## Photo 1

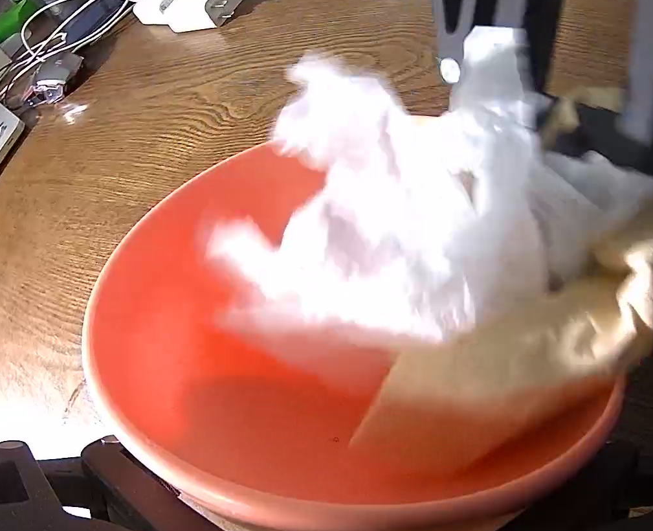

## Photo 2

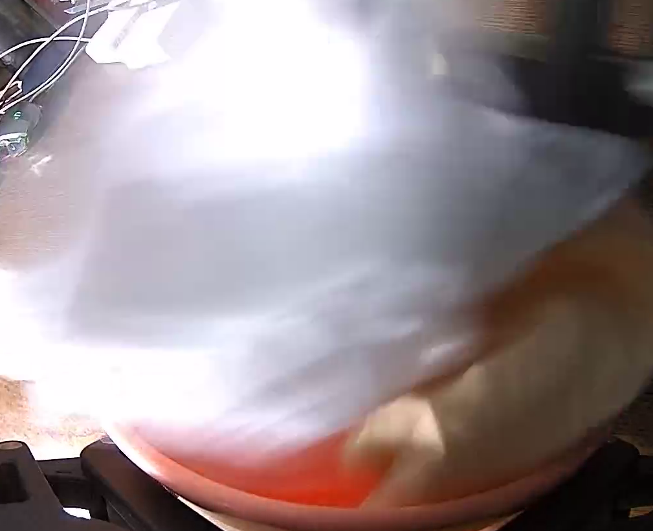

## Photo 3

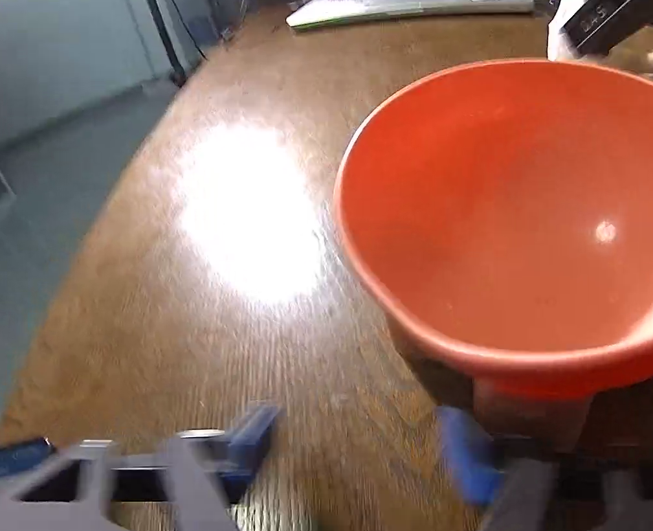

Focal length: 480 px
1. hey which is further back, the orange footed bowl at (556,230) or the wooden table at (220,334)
The wooden table
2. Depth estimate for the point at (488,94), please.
About 16.7 centimeters
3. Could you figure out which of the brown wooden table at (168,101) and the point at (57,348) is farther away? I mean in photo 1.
The brown wooden table at (168,101)
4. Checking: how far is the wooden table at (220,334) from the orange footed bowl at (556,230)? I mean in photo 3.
About 15.6 centimeters
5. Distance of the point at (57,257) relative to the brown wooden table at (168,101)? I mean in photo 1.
About 14.0 centimeters
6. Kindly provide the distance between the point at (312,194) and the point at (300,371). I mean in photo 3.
About 12.7 centimeters
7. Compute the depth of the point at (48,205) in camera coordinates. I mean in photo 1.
About 34.7 centimeters
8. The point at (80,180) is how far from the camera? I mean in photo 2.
About 33.8 centimeters
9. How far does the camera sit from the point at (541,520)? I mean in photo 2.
About 6.2 centimeters
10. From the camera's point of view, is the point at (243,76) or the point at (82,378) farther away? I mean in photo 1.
The point at (243,76)
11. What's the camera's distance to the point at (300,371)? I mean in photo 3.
About 19.8 centimeters
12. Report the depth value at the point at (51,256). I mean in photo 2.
About 31.8 centimeters
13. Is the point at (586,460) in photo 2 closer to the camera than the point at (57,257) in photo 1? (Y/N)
Y
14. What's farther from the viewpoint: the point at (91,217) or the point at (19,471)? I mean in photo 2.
The point at (91,217)
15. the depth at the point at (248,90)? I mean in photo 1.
About 29.9 centimeters
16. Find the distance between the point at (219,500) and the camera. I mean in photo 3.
About 7.4 centimeters
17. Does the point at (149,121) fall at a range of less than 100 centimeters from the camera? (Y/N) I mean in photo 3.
N
